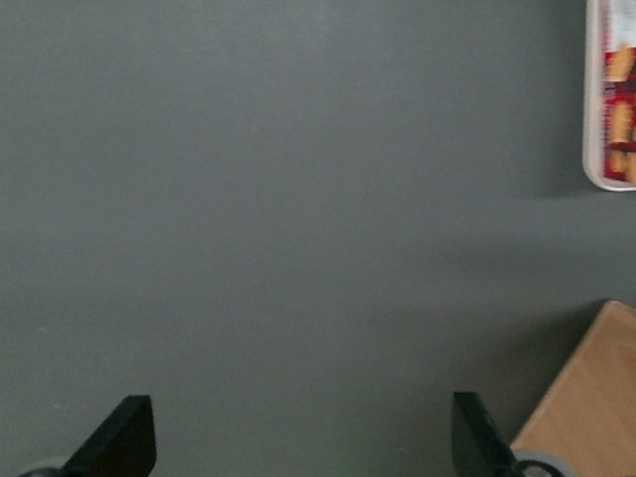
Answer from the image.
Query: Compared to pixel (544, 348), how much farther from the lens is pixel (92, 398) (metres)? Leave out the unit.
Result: 0.118
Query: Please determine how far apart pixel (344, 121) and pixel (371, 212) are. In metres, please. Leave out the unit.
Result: 0.103
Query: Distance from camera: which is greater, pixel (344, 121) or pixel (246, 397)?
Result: pixel (246, 397)
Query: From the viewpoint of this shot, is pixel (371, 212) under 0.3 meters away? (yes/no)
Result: No.
